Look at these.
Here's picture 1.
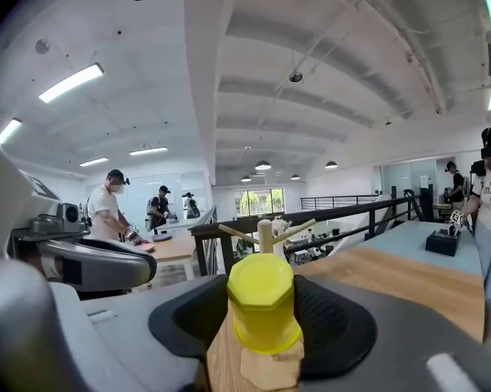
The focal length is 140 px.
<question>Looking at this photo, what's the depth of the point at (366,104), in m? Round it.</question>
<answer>2.8 meters</answer>
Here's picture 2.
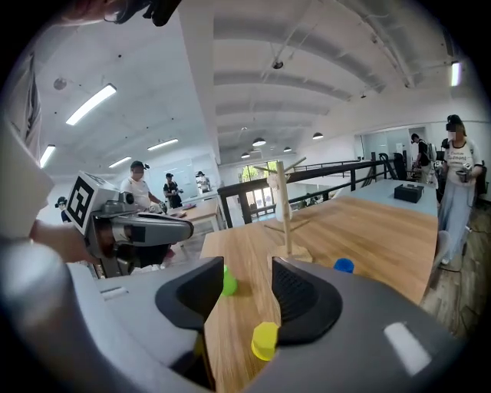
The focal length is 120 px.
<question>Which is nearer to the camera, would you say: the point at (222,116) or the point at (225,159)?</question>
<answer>the point at (222,116)</answer>
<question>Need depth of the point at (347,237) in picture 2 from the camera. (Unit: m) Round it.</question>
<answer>0.4 meters</answer>
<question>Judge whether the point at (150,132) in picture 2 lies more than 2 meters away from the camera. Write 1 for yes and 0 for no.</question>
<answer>1</answer>
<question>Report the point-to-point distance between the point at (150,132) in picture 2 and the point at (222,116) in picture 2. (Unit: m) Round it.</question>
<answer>2.9 meters</answer>
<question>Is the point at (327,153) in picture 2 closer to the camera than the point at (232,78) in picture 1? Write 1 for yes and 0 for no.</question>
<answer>0</answer>
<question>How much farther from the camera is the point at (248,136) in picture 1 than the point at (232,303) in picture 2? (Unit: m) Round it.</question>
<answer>4.8 meters</answer>
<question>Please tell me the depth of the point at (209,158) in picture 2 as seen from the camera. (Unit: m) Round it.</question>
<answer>5.1 meters</answer>
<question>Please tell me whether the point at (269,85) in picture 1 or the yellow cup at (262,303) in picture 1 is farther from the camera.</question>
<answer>the point at (269,85) in picture 1</answer>
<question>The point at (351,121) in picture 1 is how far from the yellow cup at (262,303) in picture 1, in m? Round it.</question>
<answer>5.7 meters</answer>
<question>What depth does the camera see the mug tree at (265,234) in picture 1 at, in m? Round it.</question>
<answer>0.2 meters</answer>
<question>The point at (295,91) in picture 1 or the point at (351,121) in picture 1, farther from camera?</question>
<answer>the point at (351,121) in picture 1</answer>
